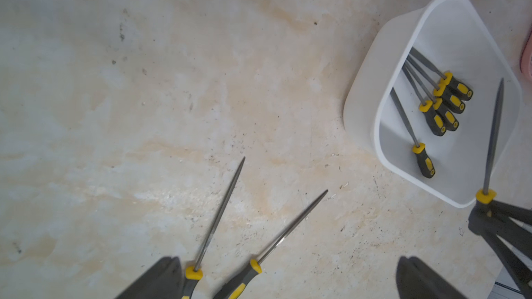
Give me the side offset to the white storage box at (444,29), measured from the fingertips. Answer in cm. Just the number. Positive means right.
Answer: 17.7
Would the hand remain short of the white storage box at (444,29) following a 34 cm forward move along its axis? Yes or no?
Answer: No.
